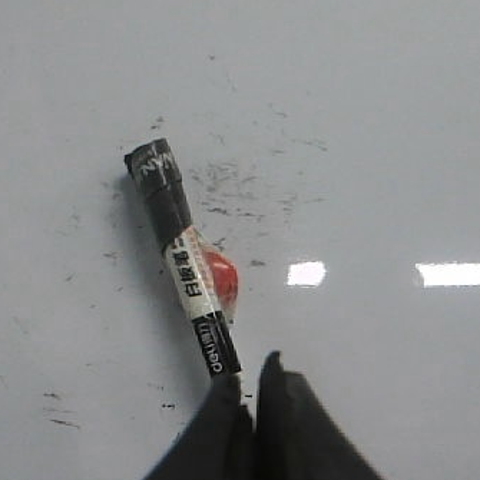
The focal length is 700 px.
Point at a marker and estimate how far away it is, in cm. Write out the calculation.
Position in the image: (151, 165)
Opposite edges: (167, 267), (207, 252)
Span in the image = √((207 − 167)² + (267 − 252)²) = 43 px
Actual span ≈ 1.9 cm
Distance from the camera = focal length × actual span / span in the image = 700 × 1.9 / 43 = 30.9 cm
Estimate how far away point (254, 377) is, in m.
0.326
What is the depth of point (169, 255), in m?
0.304
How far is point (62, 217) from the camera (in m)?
0.328
